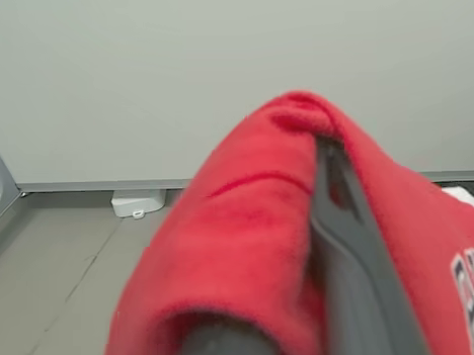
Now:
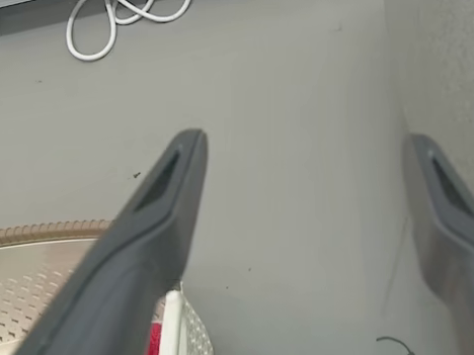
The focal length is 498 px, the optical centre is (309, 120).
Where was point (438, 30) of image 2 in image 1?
out of view
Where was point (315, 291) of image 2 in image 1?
out of view
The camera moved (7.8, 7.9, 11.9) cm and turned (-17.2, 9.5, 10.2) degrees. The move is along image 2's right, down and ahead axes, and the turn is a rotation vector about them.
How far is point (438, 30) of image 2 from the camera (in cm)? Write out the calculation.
Same point in image 1: out of view, so can't triangulate
Depth by eye ~ 24.3 cm
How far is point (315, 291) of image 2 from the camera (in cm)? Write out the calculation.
Same point in image 1: out of view, so can't triangulate
Depth by eye ~ 44.3 cm
